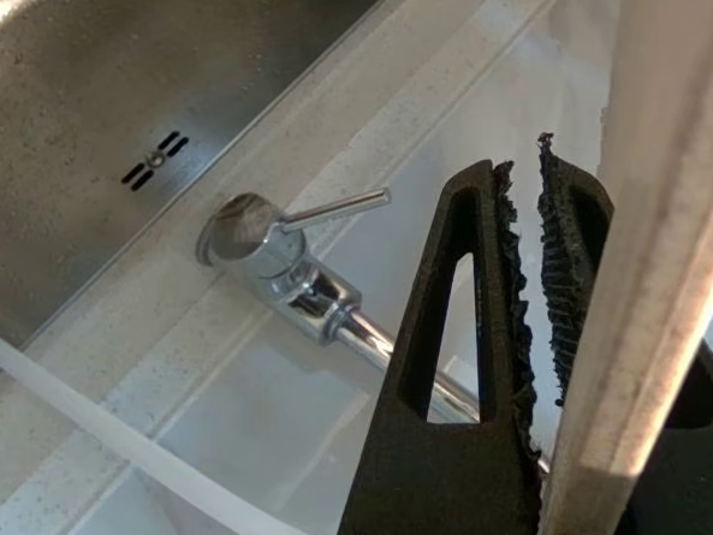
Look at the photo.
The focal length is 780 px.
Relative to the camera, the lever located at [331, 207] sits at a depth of 48.0 centimeters.
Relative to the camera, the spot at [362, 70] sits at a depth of 58.6 centimeters.
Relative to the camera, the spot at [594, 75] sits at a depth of 65.7 centimeters.
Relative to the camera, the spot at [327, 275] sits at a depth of 52.8 centimeters.
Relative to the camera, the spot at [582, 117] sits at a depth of 64.3 centimeters.
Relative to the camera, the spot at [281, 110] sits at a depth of 54.6 centimeters.
